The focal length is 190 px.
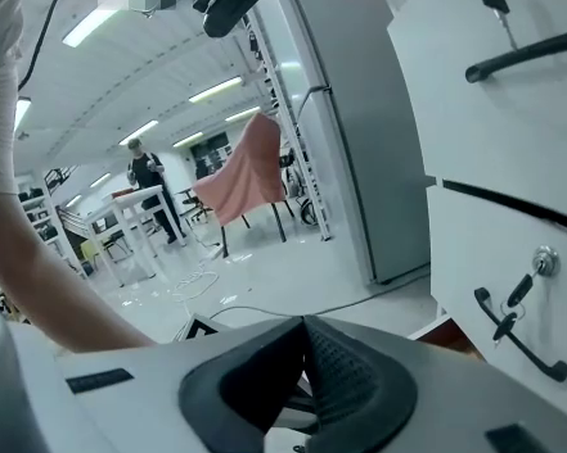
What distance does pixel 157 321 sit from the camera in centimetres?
99.5

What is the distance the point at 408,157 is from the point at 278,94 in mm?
785

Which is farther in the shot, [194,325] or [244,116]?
[244,116]

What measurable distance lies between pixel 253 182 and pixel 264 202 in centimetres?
15.4

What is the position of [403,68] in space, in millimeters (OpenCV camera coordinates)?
(125, -173, 151)

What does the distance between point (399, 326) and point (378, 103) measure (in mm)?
669

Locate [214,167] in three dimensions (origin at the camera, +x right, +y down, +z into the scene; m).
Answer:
(-1.615, -1.351, 4.319)

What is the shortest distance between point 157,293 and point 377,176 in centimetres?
161.6

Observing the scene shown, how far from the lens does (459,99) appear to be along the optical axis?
9.7 centimetres

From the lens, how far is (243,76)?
3.39 metres

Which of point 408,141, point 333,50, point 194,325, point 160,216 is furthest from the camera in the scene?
point 160,216

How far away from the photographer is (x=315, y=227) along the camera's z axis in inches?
55.88

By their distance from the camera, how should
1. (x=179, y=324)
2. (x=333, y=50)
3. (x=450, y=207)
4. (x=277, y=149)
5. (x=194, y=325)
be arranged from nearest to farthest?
(x=450, y=207)
(x=194, y=325)
(x=333, y=50)
(x=179, y=324)
(x=277, y=149)

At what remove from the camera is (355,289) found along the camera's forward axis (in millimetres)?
718

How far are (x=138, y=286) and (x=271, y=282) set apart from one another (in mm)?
1461

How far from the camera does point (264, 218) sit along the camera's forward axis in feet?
7.00

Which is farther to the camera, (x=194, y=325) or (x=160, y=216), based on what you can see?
(x=160, y=216)

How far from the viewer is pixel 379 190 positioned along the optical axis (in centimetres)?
53.7

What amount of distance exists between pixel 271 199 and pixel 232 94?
11.568ft

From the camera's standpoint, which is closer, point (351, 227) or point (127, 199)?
point (351, 227)

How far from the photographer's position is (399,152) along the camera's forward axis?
19.44 inches

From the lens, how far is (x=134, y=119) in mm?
3460

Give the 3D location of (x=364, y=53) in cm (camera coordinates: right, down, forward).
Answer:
(21.2, -48.4, 40.1)
